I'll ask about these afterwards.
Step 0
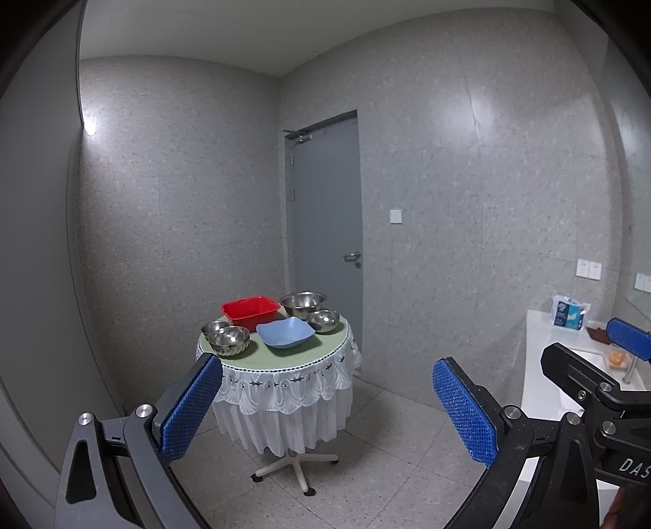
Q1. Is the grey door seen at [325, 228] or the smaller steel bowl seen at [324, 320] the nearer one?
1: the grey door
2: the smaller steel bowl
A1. 2

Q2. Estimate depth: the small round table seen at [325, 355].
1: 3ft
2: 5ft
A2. 1

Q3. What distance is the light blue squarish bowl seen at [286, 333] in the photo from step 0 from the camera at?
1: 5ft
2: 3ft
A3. 2

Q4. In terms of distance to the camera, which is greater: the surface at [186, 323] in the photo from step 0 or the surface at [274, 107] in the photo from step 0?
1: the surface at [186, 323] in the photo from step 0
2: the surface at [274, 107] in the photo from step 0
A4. 2

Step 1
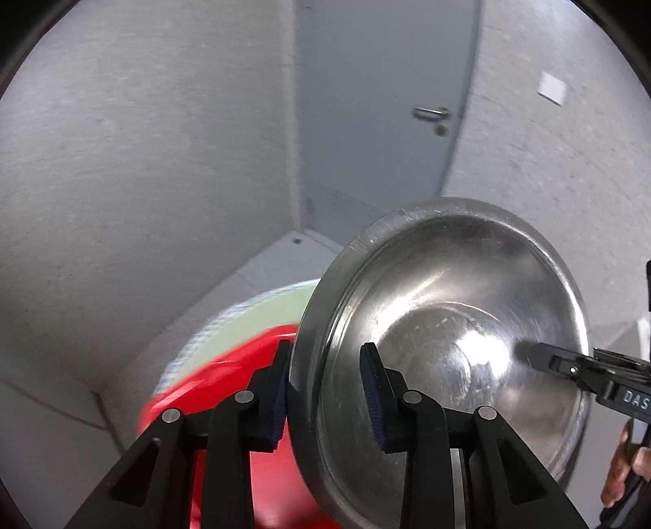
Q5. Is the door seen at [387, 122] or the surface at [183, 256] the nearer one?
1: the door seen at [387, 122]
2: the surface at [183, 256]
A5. 1

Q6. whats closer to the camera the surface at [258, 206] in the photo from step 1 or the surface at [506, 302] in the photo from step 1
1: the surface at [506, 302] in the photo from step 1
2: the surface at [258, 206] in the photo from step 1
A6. 1

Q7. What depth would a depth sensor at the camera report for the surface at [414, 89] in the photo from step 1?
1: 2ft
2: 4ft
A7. 1

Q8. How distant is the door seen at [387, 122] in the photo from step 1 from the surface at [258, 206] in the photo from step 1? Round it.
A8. 3ft.

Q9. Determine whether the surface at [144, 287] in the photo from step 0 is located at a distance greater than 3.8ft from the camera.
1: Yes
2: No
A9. 1

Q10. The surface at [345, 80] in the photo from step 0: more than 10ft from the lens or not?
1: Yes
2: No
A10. 2

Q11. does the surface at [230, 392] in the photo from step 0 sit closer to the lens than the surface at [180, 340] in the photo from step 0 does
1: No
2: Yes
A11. 2

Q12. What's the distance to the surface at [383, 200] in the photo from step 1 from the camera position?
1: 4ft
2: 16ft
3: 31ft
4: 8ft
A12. 1

